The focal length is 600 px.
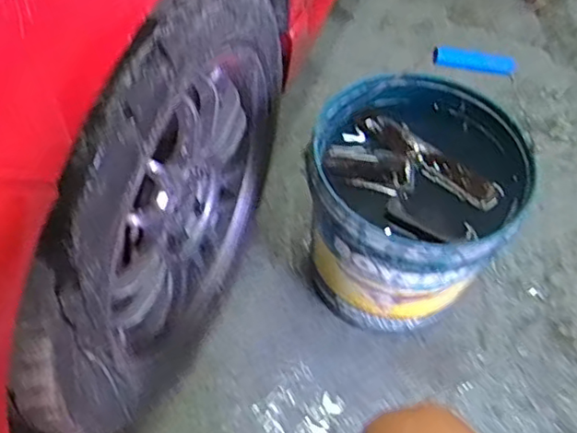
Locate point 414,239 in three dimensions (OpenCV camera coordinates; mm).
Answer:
(159, 28, 759)

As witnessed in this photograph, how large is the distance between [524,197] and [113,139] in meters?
0.56

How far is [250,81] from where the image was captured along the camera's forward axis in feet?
2.78

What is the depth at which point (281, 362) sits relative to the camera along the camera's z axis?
98.5 cm

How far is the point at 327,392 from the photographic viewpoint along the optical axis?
3.155 feet

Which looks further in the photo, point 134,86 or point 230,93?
point 230,93

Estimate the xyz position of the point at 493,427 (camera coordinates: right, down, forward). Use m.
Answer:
(0.318, 0.328, 0.934)

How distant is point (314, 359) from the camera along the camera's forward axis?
988mm

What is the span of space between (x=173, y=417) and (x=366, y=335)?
1.099 feet

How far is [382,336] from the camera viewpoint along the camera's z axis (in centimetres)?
100.7

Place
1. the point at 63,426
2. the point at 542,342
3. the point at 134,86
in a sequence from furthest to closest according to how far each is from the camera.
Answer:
the point at 542,342 > the point at 63,426 > the point at 134,86

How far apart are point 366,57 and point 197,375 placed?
889 millimetres

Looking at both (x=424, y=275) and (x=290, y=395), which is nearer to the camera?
(x=424, y=275)

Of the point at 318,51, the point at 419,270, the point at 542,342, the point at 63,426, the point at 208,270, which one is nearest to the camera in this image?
the point at 63,426

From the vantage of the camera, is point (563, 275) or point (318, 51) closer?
point (563, 275)

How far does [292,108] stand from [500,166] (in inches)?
22.06

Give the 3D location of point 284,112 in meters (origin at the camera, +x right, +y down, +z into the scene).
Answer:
(-0.009, -0.229, 1.330)

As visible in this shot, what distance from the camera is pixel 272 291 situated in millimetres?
1049

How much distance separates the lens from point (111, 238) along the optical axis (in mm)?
556

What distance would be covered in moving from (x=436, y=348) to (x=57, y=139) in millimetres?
764

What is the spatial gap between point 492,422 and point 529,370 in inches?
4.47

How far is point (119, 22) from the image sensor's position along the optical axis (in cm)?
45.3

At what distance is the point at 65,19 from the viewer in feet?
1.31
